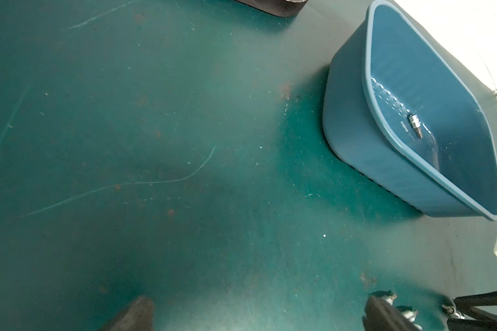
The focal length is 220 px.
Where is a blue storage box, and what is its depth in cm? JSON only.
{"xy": [392, 79], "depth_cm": 28.2}
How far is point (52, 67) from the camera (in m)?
0.125
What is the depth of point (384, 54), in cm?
25.8
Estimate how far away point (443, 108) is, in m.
0.296
